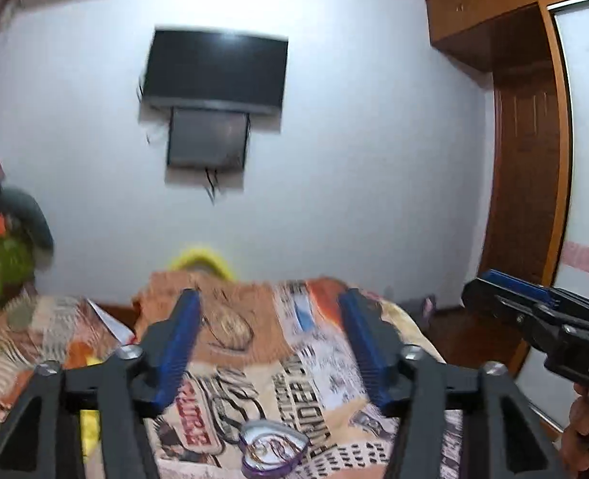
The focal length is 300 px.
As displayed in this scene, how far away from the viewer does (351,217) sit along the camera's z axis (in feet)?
5.68

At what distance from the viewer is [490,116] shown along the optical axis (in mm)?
1866

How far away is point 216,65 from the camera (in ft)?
4.12

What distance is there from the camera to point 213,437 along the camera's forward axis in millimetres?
359

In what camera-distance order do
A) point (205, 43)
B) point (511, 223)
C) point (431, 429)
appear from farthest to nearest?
point (511, 223), point (205, 43), point (431, 429)

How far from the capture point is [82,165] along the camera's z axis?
1.23 metres

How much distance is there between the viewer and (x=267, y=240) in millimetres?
1621

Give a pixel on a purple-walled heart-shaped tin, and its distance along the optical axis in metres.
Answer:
(271,453), 0.328 metres

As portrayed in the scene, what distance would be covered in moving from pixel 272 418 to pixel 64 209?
5.048 ft

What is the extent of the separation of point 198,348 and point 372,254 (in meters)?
1.42

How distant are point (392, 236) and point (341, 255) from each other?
37.3 cm

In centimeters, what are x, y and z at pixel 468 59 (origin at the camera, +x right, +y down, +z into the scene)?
(138.4, -134.1, 165.7)

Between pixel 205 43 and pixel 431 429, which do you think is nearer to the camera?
pixel 431 429

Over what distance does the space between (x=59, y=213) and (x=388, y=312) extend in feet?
5.48

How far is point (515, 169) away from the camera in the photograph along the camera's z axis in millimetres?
1665

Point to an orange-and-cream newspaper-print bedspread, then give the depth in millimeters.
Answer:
[310, 385], 505 millimeters

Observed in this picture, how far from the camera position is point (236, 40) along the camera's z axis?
125.0 cm

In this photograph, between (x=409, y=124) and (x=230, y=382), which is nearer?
(x=230, y=382)

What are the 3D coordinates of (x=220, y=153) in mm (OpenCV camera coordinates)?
(-362, -420, 1371)
